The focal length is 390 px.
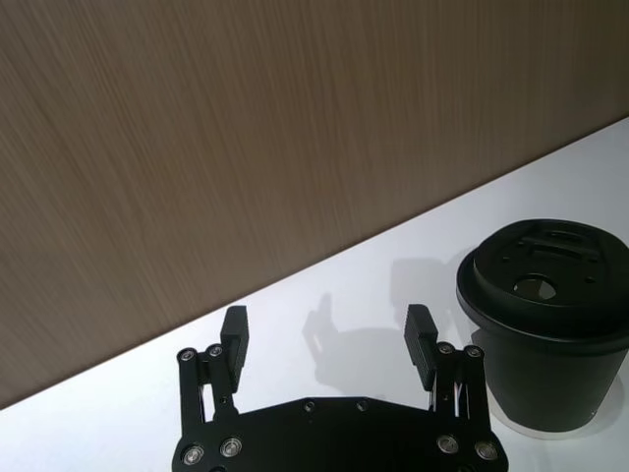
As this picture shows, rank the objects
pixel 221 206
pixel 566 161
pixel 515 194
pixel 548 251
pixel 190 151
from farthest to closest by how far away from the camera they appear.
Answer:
pixel 566 161 → pixel 515 194 → pixel 221 206 → pixel 190 151 → pixel 548 251

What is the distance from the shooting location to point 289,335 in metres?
0.339

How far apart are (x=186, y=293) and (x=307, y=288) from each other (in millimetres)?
118

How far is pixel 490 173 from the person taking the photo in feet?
1.664

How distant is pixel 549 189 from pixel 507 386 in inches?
13.12

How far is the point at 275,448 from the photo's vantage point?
4.08 inches

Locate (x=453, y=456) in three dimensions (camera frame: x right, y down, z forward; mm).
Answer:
(37, 58, 101)

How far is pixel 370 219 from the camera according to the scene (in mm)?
445

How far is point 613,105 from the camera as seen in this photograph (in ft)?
1.856

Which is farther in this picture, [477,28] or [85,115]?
[477,28]

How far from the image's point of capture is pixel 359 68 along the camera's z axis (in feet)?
1.195

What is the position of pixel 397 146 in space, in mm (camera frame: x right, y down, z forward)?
(91, -100, 421)

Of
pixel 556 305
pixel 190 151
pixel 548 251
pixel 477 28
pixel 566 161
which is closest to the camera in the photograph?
pixel 556 305

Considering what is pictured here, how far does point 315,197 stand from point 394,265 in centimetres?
10.6

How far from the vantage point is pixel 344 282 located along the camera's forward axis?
0.385 metres

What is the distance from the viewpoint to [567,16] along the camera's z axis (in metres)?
0.452

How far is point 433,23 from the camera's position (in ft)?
1.240

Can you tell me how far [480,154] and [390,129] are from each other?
0.149m

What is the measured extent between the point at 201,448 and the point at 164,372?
0.257 m

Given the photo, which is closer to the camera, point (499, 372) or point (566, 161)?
point (499, 372)

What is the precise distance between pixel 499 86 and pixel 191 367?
1.521 ft

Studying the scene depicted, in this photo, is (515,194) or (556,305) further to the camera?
(515,194)

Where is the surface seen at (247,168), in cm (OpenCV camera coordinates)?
(-6.1, -6.3, 35.5)
